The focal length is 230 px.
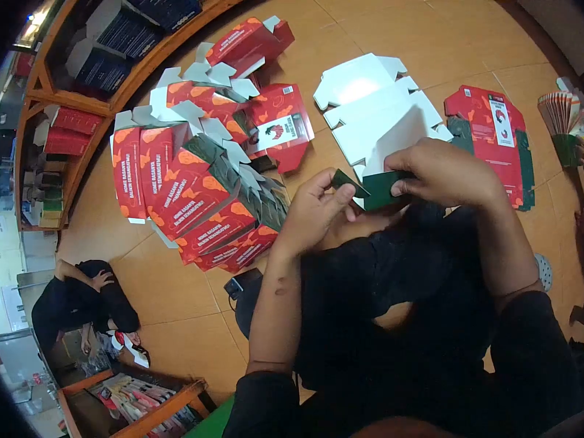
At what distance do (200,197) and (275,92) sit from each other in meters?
0.36

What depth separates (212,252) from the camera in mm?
446

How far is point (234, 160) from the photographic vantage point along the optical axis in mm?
442

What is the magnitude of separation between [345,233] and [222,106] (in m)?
0.41

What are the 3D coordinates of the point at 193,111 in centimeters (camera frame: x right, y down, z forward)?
(-20.3, -21.8, 38.7)

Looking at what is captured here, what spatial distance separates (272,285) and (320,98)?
0.52 metres

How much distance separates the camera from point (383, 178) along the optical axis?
0.893 ft

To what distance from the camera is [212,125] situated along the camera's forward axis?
1.337ft

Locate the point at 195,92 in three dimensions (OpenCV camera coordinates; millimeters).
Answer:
(-203, -258, 377)

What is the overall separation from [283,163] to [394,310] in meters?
0.46

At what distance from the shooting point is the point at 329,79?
0.55 metres

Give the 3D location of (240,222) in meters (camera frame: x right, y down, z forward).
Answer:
(-0.093, 0.005, 0.399)

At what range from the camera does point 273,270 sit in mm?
300

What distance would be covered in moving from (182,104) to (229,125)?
0.12 meters

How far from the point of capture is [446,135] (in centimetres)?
44.5

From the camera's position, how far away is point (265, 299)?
0.32 m

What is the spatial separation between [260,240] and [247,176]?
14.3 cm

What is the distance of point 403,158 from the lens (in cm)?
22.5
